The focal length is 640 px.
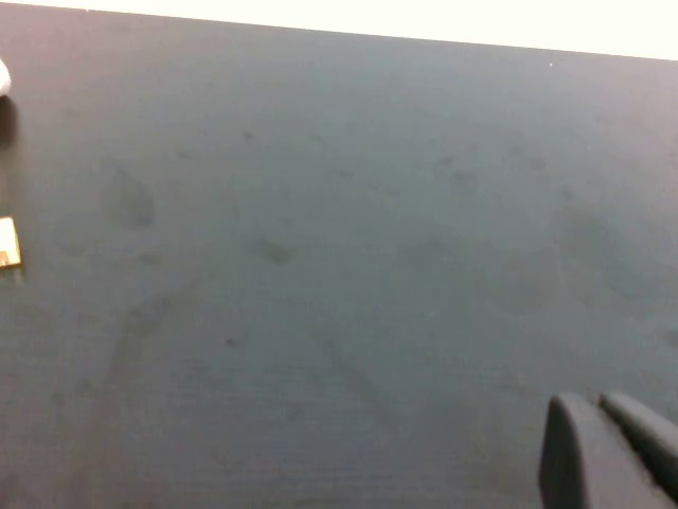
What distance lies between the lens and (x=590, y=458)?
91mm

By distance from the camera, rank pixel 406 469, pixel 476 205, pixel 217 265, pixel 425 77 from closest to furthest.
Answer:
1. pixel 406 469
2. pixel 217 265
3. pixel 476 205
4. pixel 425 77

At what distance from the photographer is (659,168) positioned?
17.09 inches

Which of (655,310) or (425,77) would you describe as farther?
(425,77)

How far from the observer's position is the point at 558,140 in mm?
438

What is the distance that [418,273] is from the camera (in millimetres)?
325

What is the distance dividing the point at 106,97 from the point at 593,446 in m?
0.375

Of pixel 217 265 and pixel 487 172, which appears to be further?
pixel 487 172

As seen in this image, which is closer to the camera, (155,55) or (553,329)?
(553,329)

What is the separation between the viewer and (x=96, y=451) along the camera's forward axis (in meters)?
0.236

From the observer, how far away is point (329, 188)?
1.194ft

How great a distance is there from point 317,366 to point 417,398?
4.5 cm

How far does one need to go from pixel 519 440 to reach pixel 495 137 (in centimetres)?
22.9

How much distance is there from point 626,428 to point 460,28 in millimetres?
510

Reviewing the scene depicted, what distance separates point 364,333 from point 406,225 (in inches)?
3.26

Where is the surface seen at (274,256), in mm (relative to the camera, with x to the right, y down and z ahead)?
(-31, -6, 319)

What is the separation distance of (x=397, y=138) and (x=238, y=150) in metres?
0.103

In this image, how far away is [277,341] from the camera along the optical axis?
0.281 metres

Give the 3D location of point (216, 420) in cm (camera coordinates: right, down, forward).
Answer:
(-4.7, 5.9, 25.1)

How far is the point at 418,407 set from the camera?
0.881 feet

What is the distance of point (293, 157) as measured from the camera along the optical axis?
1.247 feet

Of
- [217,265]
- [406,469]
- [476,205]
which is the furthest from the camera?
[476,205]

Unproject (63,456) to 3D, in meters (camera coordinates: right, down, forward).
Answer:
(-0.099, 0.068, 0.234)
